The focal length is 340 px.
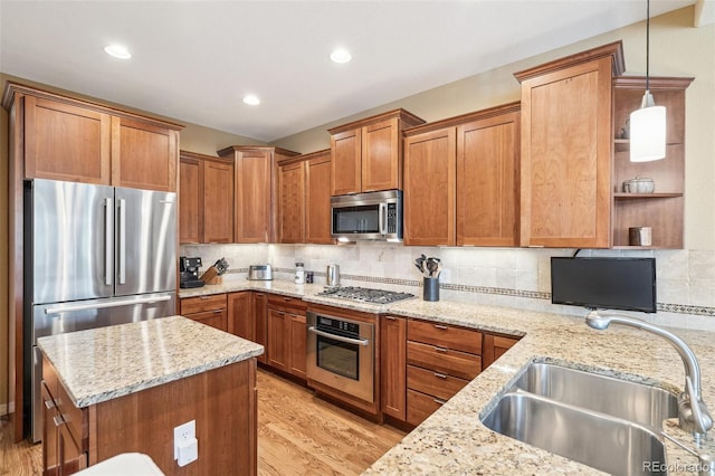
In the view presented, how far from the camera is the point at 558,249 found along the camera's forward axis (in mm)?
2512

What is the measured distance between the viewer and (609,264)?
2160 millimetres

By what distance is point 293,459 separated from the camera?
2.31 m

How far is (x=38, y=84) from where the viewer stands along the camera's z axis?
9.78ft

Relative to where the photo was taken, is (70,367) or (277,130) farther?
(277,130)

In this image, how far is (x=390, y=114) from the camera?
9.91 feet

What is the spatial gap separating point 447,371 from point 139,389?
1868mm

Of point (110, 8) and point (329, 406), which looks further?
point (329, 406)

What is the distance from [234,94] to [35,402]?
2913 millimetres

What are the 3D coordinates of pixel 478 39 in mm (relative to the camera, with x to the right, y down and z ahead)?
(844, -1381, 2400)

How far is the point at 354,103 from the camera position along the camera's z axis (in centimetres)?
354

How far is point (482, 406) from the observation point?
3.57 feet

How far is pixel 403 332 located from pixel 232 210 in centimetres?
263

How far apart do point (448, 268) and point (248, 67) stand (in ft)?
7.78

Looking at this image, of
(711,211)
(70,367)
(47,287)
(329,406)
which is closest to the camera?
(70,367)

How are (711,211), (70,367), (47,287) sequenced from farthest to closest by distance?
(47,287) > (711,211) > (70,367)

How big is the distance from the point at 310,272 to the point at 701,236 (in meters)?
3.44

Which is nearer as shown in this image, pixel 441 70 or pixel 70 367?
pixel 70 367

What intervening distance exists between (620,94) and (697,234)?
0.98 metres

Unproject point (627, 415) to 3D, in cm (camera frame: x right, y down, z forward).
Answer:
(107, 70, 136)

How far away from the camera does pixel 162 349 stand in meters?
1.60

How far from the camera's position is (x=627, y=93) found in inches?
87.3

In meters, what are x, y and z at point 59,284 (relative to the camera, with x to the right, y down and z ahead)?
(-2.20, 0.34, 2.54)
